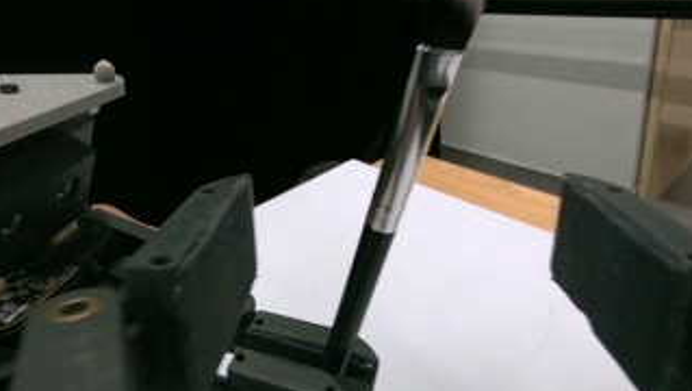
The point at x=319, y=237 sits 20 inches from the camera.
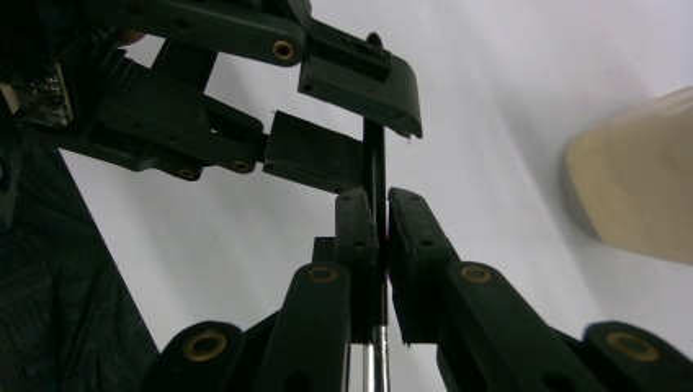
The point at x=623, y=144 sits 7 inches from the camera.
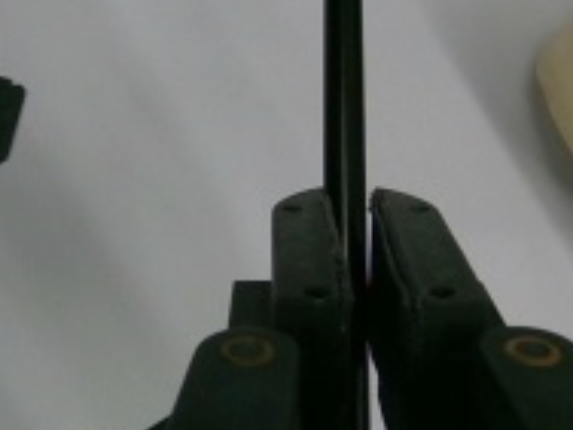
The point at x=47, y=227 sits 9 inches from the camera.
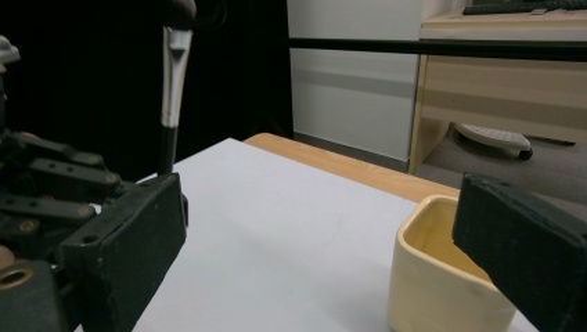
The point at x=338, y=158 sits 23 inches from the camera.
